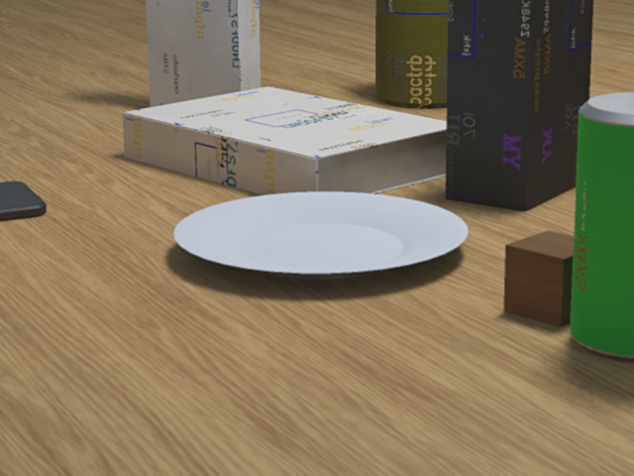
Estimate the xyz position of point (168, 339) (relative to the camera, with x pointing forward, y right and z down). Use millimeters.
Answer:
(766, -75, 52)

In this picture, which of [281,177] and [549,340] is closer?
[549,340]

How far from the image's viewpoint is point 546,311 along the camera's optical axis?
0.782m

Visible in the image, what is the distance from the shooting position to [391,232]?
3.064ft

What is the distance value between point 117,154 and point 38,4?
92.6 cm

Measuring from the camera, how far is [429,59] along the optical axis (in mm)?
1308

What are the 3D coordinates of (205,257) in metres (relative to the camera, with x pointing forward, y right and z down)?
(0.852, -0.063, 0.011)

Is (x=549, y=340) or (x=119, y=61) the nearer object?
(x=549, y=340)

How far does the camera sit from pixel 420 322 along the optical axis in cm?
78.7

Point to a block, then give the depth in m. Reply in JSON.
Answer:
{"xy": [540, 278], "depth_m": 0.780}

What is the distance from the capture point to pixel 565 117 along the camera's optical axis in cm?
102.1

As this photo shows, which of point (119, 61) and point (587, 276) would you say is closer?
point (587, 276)

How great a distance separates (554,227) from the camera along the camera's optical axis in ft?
3.143

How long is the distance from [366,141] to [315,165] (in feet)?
0.199

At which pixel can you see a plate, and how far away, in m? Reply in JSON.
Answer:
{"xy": [320, 233], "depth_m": 0.935}

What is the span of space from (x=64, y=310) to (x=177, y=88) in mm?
526

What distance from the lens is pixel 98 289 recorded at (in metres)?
0.846

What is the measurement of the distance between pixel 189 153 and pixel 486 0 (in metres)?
0.254

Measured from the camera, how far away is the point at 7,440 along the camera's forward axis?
64.7 centimetres
